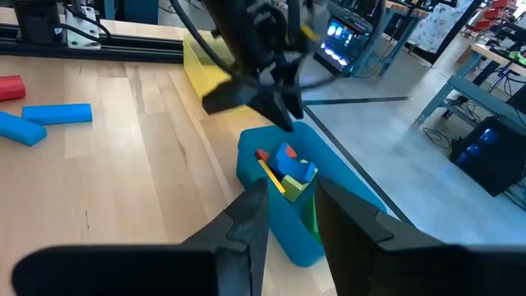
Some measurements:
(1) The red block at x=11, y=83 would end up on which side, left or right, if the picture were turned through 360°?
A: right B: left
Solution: B
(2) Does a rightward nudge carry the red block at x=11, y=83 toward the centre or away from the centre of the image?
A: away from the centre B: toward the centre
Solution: B
